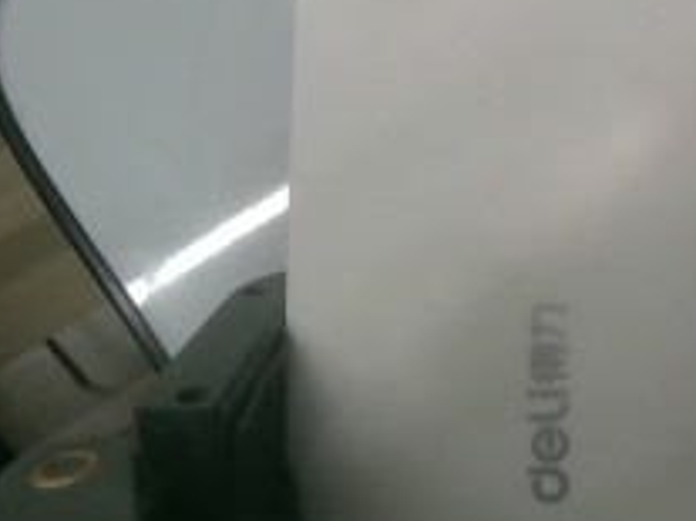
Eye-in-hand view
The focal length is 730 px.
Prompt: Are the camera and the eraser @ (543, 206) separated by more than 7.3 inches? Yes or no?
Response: no

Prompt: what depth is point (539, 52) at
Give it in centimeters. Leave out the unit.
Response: 8.4

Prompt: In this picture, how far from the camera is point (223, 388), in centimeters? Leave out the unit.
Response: 7.4

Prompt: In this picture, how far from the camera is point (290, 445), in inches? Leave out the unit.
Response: 3.4

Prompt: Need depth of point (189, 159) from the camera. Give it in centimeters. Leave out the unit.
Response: 13.9

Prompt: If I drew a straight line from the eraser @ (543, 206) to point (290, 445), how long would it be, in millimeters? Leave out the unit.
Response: 40

